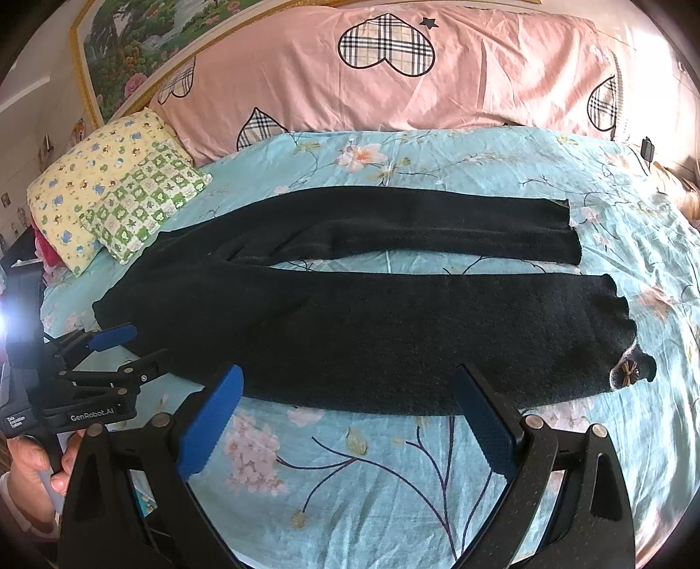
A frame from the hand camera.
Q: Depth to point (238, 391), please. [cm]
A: 10.3
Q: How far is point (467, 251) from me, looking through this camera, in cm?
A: 23.0
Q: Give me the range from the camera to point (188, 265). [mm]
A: 350
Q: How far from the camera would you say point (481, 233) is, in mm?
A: 232
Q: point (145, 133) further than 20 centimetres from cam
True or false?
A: true
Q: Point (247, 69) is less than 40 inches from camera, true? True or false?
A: true
